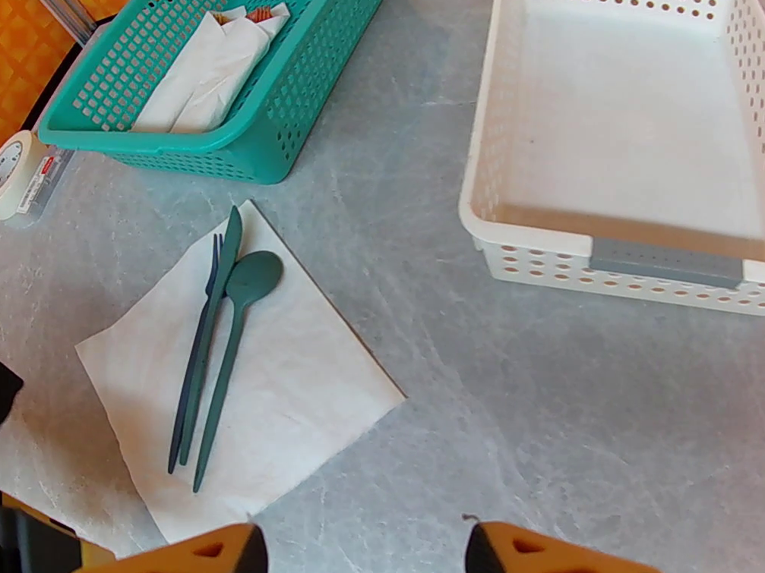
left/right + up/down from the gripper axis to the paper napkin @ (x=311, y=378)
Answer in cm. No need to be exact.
3 cm to the left, then 12 cm down
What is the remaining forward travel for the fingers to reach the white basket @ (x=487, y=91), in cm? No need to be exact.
22 cm
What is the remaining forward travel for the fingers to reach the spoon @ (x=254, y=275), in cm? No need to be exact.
26 cm
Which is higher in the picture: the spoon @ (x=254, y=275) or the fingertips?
the spoon @ (x=254, y=275)
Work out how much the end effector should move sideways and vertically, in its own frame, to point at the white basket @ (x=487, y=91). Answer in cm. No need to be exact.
7 cm to the right, then 6 cm up
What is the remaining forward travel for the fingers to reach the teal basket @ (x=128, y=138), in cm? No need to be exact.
27 cm
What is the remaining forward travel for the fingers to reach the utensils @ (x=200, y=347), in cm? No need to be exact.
23 cm
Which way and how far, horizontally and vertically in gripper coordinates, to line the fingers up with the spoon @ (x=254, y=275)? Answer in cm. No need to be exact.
7 cm to the left, then 7 cm down
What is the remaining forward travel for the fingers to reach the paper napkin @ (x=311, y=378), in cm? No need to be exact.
20 cm
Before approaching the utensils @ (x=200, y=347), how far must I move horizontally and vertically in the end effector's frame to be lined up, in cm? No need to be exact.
11 cm to the left, then 12 cm down
